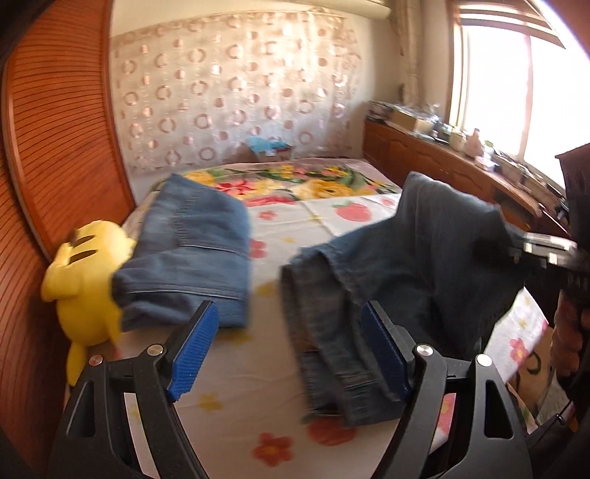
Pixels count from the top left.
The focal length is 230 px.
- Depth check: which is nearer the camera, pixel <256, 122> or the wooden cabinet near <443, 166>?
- I'd say the wooden cabinet near <443, 166>.
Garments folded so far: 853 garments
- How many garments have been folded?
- 853 garments
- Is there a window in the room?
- Yes, on the right.
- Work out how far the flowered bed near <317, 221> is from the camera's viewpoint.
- 0.4m, roughly.
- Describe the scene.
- A bedroom with a bed covered in a light sheet with a colorful floral and fruit print. Denim garments are on and above the bed, with one being held up by a gripper on the right. Wooden furniture, a patterned curtain and a bright window surround the bed.
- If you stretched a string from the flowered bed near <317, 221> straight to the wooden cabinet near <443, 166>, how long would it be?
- About 1.4m, straight-line.
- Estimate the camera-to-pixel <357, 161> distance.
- 1.5m.
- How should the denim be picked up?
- Pinch a fold firmly and lift slowly.
